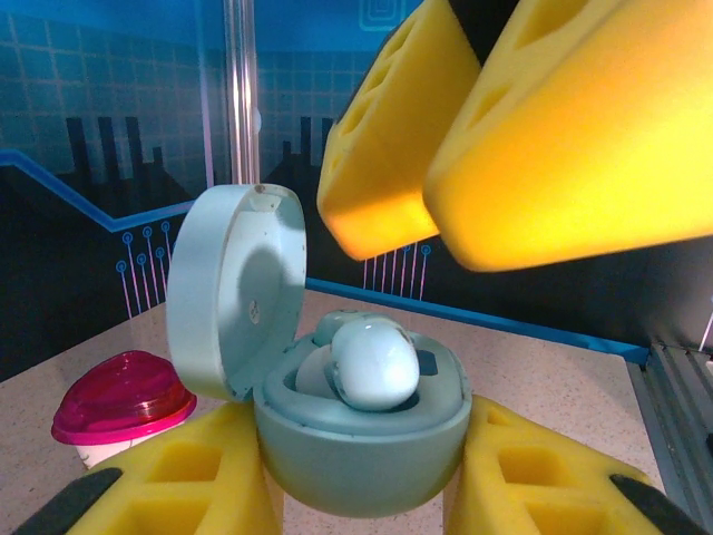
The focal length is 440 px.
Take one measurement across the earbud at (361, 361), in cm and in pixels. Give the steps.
True size ≈ 1.5 cm
Endpoints: (349, 403), (376, 314)
Apparent size = √((376 − 349)² + (403 − 314)²) = 93 px
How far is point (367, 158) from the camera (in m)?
0.09
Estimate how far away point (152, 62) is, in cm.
62.9
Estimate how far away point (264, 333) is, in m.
0.09
